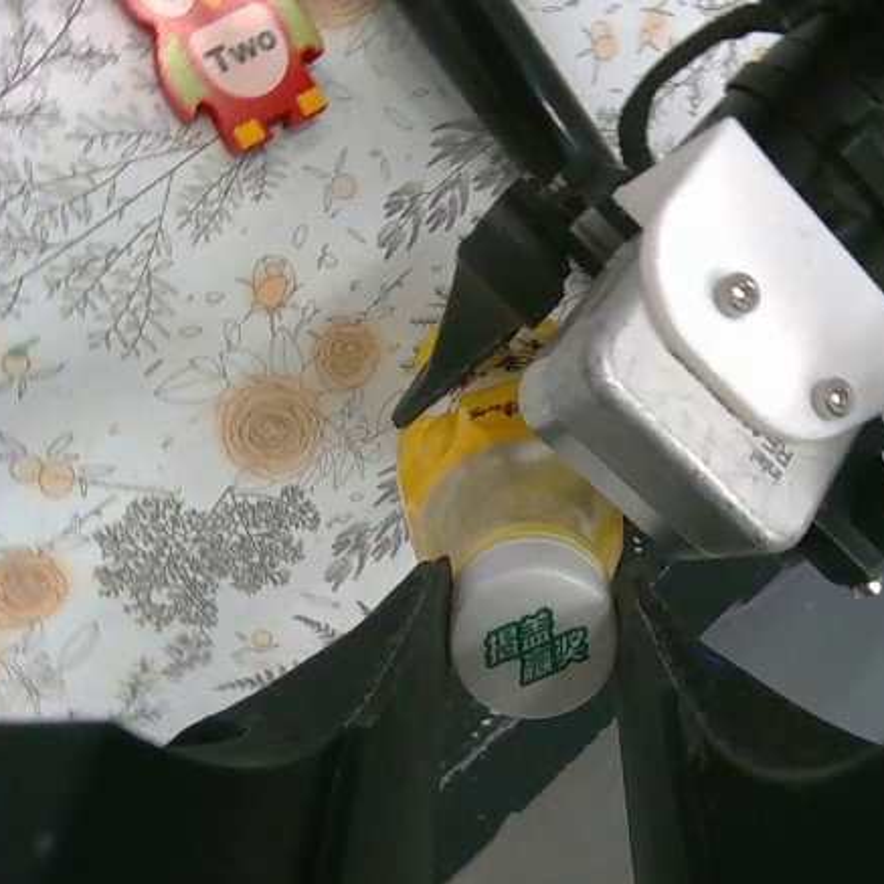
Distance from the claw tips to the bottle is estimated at 0.5 inches.
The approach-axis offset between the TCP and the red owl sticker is 7.6 inches.
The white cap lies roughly 0.6 inches from the fingertips.
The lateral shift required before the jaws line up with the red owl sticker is 4.0 inches left.
